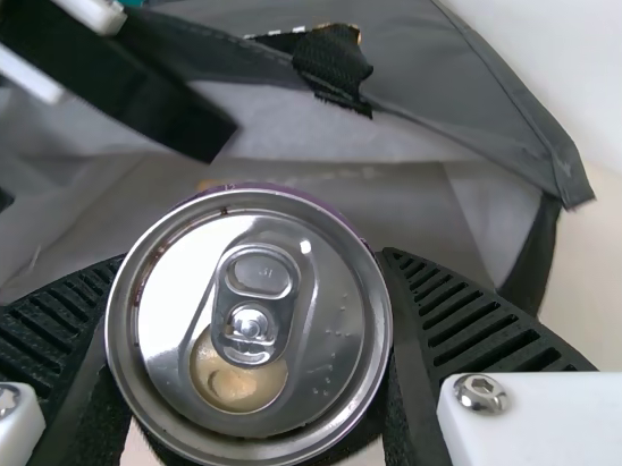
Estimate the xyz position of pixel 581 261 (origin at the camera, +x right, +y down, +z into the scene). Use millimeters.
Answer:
(221, 23, 370)

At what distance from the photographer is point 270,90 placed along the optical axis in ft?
0.65

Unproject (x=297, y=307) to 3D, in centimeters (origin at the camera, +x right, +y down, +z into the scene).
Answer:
(-0.3, 1.4, 8.5)

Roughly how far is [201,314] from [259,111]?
0.451 ft

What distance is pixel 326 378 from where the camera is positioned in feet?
0.28

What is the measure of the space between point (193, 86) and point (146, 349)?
136mm

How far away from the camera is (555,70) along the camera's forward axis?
0.40 m

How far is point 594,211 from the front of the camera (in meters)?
0.40

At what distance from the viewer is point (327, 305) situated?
0.09 m

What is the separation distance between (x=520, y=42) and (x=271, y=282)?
42.4cm

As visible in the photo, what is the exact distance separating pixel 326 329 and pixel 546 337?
0.128ft

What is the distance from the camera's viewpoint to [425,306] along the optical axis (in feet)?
0.31

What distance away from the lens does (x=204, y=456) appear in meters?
0.08

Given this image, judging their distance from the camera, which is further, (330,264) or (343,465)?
(343,465)

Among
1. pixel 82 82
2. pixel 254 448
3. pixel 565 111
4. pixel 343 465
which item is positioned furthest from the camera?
pixel 565 111

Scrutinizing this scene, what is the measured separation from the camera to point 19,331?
81 millimetres

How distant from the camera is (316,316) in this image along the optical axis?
85 mm

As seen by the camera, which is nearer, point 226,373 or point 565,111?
point 226,373

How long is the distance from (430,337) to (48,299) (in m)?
0.08

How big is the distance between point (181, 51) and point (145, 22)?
0.02m

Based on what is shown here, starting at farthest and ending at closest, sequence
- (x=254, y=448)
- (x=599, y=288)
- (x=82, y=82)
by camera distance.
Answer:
(x=599, y=288) → (x=82, y=82) → (x=254, y=448)

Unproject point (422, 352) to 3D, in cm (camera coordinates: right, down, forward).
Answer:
(2.0, 2.2, 8.2)

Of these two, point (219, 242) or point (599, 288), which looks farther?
point (599, 288)
